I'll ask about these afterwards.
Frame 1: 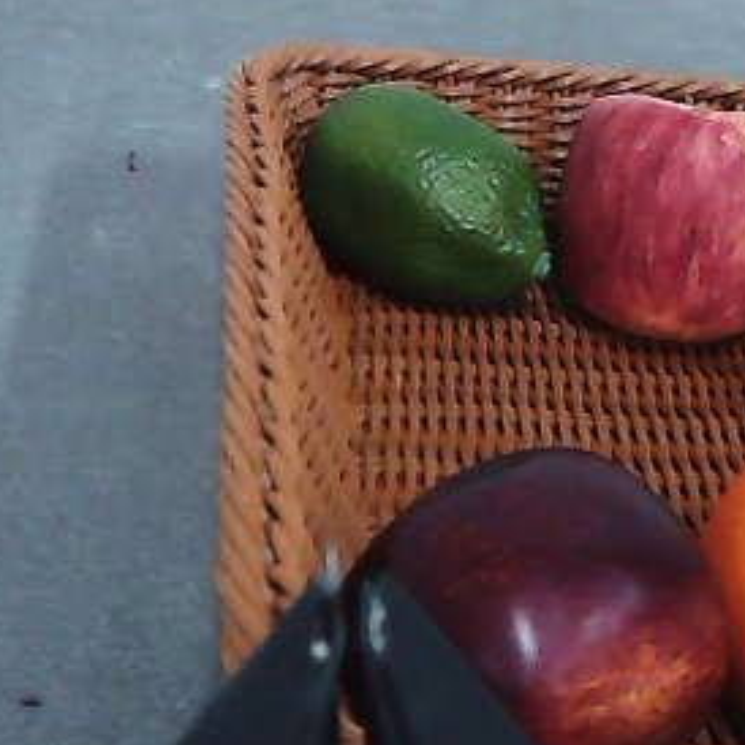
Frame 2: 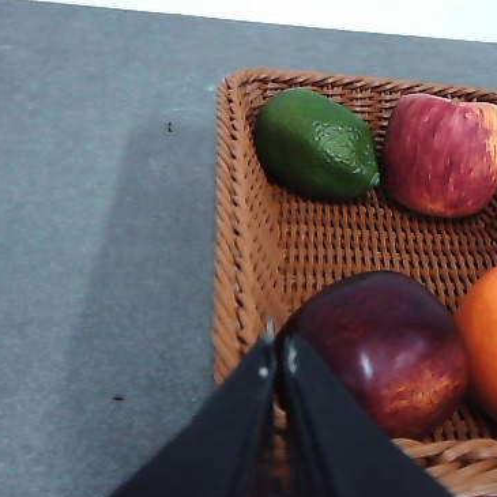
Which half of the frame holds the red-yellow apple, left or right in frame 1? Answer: Right.
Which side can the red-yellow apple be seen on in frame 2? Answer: Right.
